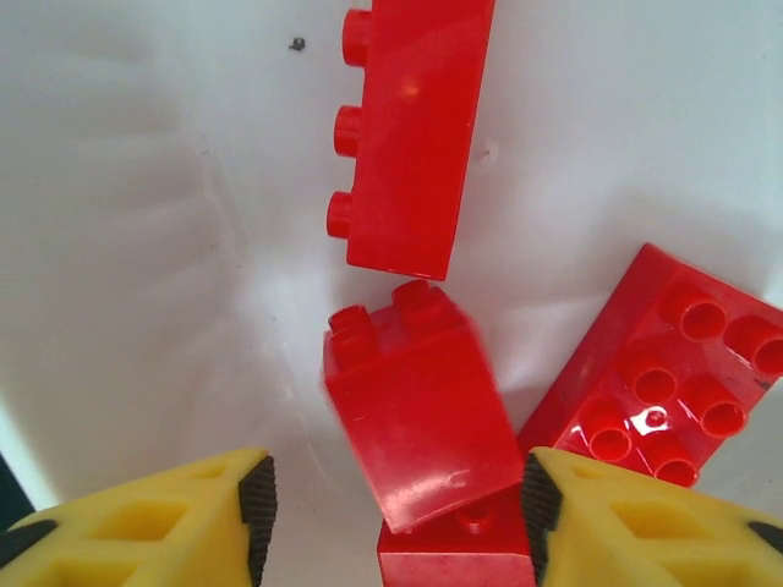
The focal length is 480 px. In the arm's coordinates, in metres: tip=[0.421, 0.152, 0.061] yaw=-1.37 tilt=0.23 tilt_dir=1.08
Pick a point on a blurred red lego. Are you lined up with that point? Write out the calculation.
Blurred red lego: at (416, 416)
Spot straight below the gripper: (404, 446)
Error right in the image ≈ 0.002 m
Error up in the image ≈ 0.007 m
Image right, in the arm's axes = (cos(yaw), sin(yaw)) = (cos(-1.37), sin(-1.37)) = (0.199, -0.980)
Image up, in the arm's axes = (-sin(yaw), cos(yaw)) = (0.980, 0.199)
Move = error right * image right + error up * image up = 0.002 * (0.199, -0.980) + 0.007 * (0.980, 0.199) = (0.007, -0.001) m
Goal = tip + move = (0.421, 0.152) + (0.007, -0.001) = (0.428, 0.151) m
Length of the move = sqrt(0.007^2 + (-0.001)^2) = 0.007 m
Lined up (within 0.02 m)? 0.007 < 0.02, so yes
